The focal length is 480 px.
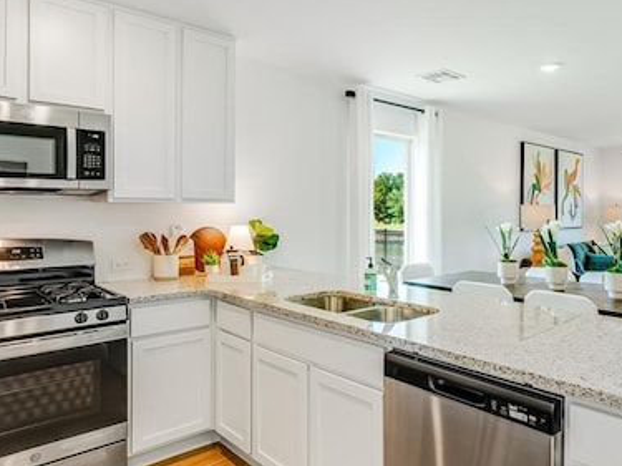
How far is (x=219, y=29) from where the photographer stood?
2.97 metres

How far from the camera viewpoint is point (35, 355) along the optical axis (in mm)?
2223

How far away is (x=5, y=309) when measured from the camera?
2.22 m

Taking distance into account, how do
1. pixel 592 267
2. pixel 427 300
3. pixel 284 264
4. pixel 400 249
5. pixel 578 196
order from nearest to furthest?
pixel 427 300 < pixel 284 264 < pixel 400 249 < pixel 592 267 < pixel 578 196

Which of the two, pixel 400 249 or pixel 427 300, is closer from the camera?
pixel 427 300

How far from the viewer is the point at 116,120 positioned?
108 inches

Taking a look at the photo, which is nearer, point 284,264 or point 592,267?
point 284,264

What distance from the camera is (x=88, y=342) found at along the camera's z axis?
234cm

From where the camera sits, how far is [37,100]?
2.49 metres

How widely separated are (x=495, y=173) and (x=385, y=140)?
1987 millimetres

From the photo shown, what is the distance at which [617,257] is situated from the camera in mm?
3122

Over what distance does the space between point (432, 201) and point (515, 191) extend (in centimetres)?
203

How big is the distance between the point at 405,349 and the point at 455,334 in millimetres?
193

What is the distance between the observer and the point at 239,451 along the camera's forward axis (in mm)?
2668

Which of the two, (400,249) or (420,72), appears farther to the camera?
(400,249)

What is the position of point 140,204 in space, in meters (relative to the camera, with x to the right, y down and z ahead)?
(-1.04, -0.18, 3.16)

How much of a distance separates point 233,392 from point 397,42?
229 centimetres

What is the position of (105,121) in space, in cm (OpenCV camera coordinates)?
(-106, -59, 265)

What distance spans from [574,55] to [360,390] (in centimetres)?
278

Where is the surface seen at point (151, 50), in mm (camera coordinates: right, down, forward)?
(-880, -1035, 2813)

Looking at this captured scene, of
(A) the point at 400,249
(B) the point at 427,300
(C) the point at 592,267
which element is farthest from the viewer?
(C) the point at 592,267

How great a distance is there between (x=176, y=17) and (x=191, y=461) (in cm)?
246

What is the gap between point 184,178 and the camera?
2979mm
